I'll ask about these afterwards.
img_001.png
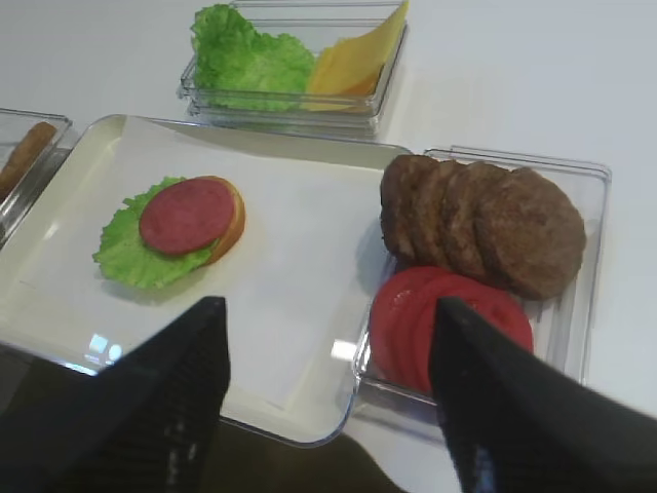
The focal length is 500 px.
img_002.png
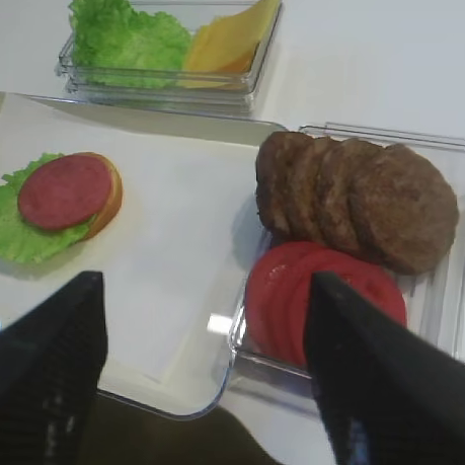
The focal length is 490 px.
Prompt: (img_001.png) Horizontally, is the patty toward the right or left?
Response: right

